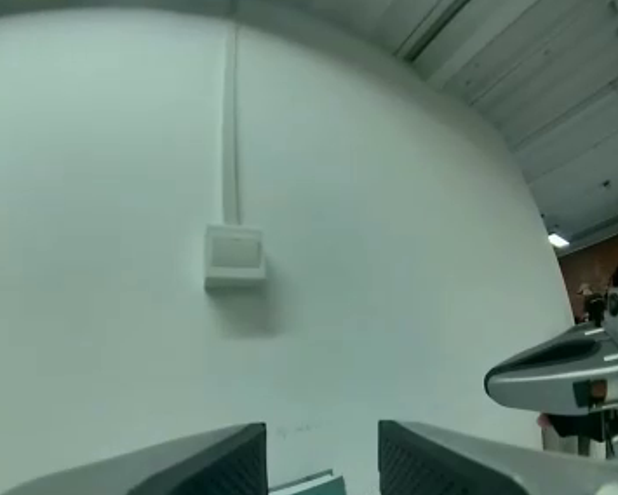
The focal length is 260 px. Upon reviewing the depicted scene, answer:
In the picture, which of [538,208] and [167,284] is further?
[538,208]

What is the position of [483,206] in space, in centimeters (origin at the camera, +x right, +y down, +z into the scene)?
(67.8, -18.2, 92.9)

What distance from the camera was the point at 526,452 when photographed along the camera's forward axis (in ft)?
0.136

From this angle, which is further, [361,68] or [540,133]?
[540,133]

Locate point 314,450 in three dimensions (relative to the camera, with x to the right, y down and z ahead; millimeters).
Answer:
(6, 298, 316)

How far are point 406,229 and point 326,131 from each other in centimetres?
30.8

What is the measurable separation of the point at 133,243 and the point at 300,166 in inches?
13.64

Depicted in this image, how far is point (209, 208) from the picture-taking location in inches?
16.41

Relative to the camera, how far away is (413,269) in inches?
22.61

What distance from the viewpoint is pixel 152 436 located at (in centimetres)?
24.5

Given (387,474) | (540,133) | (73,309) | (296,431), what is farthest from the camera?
(540,133)

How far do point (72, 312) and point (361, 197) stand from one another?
56.4cm

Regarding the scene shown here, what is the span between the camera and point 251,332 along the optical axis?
0.361 meters

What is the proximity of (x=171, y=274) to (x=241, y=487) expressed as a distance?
13.20 inches

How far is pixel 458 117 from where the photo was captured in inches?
49.93

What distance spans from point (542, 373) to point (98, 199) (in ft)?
1.794

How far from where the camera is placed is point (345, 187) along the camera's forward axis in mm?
581

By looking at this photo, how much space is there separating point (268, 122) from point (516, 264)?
3.406 feet

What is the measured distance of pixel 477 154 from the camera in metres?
1.172

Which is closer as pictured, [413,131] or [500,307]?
[500,307]

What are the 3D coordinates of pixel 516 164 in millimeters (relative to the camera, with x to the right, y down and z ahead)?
(1466, -651, 1596)

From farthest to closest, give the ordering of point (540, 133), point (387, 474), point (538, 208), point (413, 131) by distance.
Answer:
point (538, 208) → point (540, 133) → point (413, 131) → point (387, 474)

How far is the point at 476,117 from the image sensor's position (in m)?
1.507
